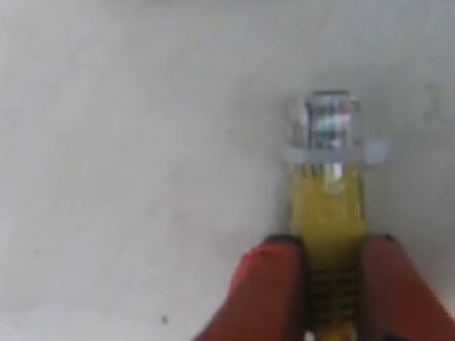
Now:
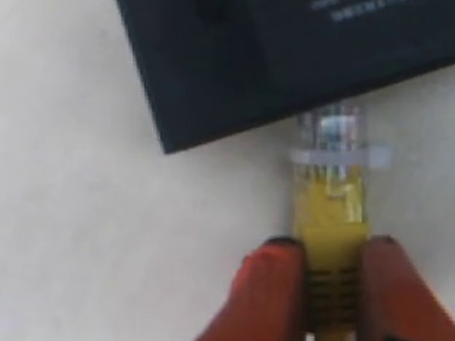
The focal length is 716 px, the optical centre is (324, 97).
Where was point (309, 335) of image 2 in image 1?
moved
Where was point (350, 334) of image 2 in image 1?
moved
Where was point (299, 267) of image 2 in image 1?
on the gripper
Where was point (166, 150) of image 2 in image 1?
out of view
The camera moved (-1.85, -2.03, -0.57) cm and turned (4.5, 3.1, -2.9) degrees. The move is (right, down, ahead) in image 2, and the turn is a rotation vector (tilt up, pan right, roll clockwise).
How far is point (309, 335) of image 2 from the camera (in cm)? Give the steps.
Same point in image 1: it moved, so can't triangulate
Estimated depth: about 12.1 cm
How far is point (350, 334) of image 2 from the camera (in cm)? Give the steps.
Same point in image 1: it moved, so can't triangulate
Estimated depth: about 12.1 cm
